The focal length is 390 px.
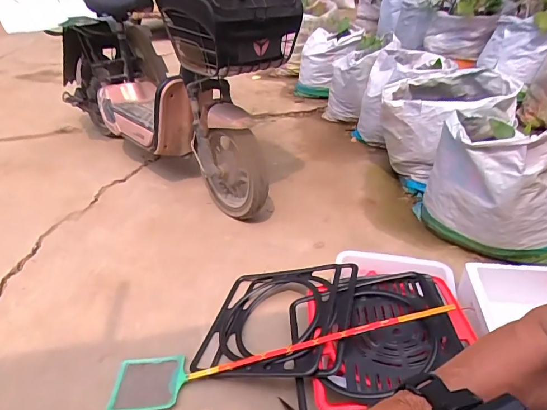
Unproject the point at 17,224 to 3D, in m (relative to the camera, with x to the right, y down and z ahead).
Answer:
(-0.969, 0.075, 1.489)

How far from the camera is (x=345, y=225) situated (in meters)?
1.469

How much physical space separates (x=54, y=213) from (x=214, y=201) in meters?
0.646

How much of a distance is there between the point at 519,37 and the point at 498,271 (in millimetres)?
1622

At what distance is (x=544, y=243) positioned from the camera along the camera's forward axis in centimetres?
115.6

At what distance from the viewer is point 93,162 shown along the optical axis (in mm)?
1943

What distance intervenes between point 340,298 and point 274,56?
789 millimetres

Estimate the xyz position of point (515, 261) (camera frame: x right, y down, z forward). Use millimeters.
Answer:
(757, 177, 1228)

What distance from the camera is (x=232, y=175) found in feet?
5.009

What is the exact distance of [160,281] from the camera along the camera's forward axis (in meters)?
1.230

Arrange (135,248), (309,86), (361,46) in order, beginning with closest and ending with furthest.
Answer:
(135,248), (361,46), (309,86)

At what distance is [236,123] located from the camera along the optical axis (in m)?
1.342

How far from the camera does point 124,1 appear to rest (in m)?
1.737

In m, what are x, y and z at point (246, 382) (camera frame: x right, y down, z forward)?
(-0.063, 0.410, 0.908)

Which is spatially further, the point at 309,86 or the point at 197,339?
the point at 309,86

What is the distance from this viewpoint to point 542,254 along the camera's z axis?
1.190 m

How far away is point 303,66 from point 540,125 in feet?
4.901

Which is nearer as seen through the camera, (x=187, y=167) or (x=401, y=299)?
(x=401, y=299)

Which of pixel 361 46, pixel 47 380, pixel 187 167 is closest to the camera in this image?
pixel 47 380

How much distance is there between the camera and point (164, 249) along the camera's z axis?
1395 millimetres

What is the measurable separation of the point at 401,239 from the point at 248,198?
0.563 m

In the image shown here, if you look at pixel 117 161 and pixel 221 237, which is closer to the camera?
pixel 221 237

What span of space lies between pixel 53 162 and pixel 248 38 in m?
1.184
